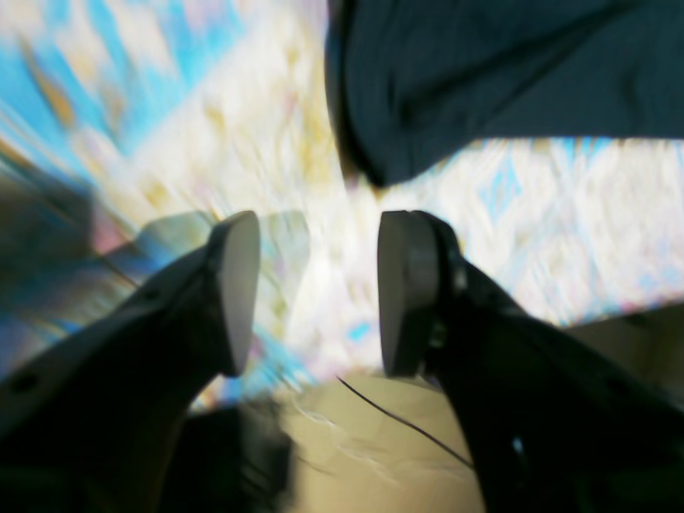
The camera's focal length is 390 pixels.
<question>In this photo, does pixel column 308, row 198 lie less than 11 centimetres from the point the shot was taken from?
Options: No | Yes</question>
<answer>No</answer>
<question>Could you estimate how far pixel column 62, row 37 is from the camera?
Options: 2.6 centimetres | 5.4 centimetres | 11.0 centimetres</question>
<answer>11.0 centimetres</answer>
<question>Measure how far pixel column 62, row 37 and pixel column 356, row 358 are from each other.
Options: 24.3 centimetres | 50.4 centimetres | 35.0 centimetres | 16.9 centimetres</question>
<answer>16.9 centimetres</answer>
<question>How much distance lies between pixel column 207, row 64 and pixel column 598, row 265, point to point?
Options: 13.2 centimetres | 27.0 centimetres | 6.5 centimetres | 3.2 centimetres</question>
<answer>27.0 centimetres</answer>
